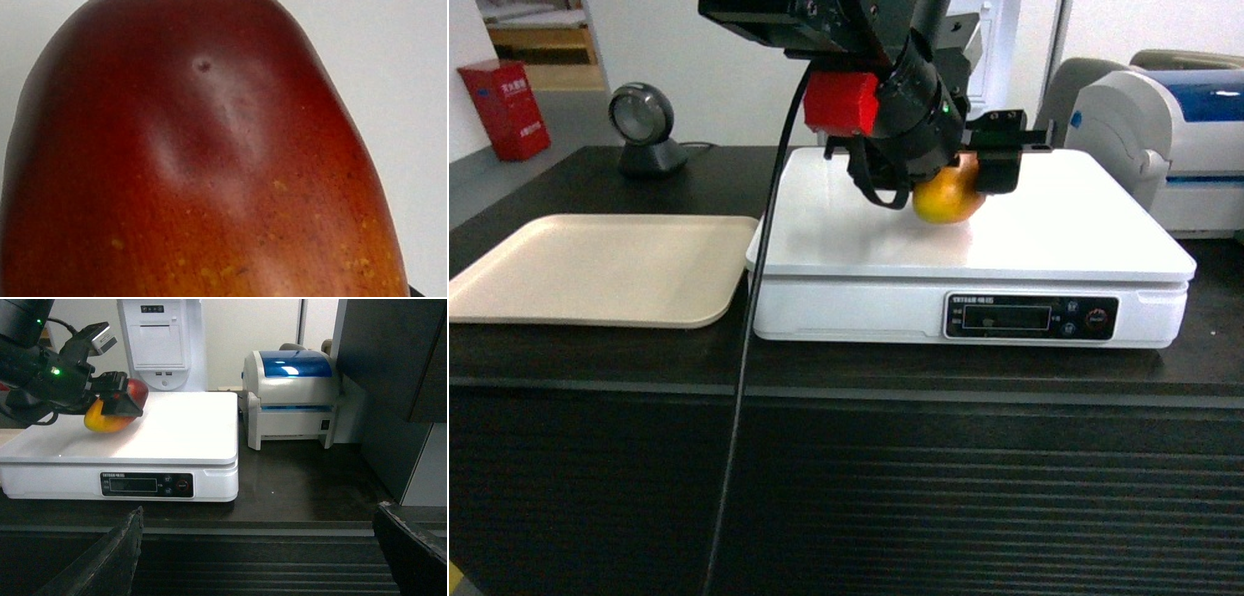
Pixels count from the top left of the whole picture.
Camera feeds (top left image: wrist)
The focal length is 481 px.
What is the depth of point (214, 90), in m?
0.07
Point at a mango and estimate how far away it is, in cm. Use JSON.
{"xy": [205, 231], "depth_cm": 6.1}
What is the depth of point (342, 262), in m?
0.06
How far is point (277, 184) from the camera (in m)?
0.06
